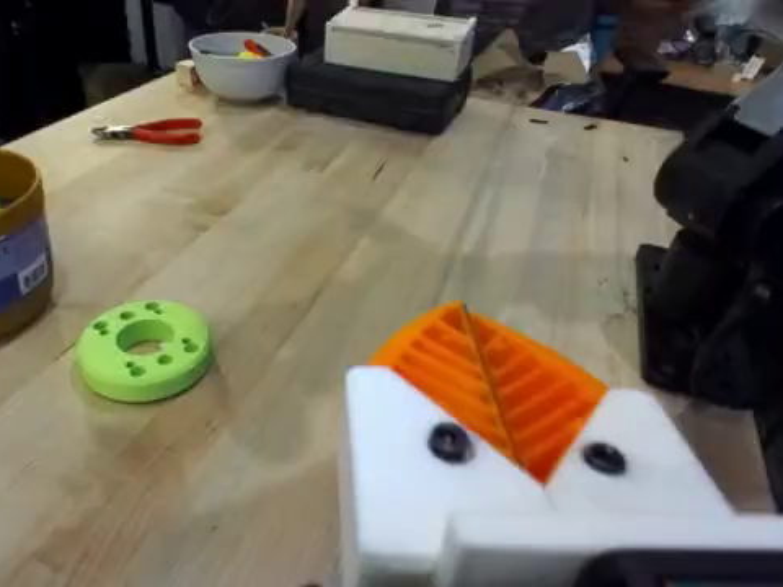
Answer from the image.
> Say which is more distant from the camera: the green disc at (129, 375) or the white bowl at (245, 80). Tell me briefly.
Probably the white bowl.
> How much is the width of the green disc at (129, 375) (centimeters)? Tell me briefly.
Best guess: 8.6cm.
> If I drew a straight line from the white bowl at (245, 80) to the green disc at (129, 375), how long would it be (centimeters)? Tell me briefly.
Around 56.2cm.
